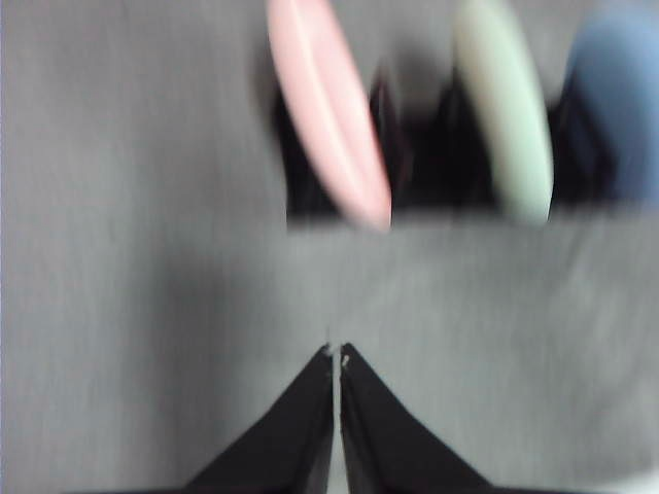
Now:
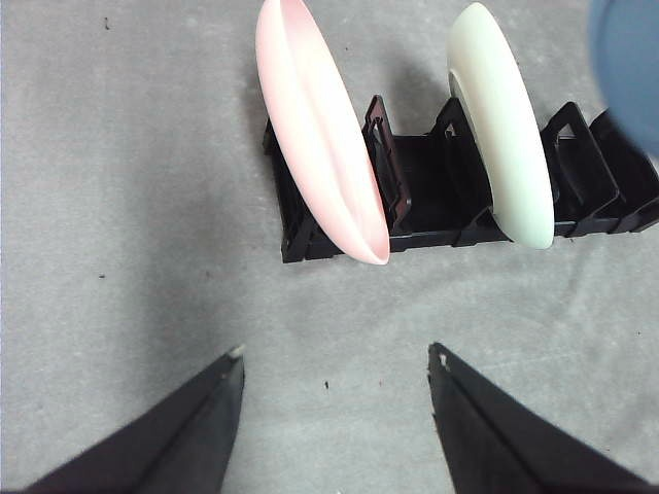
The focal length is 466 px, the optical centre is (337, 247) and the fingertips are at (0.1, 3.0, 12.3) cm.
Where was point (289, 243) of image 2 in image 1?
[293, 204]
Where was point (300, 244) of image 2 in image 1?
[304, 207]
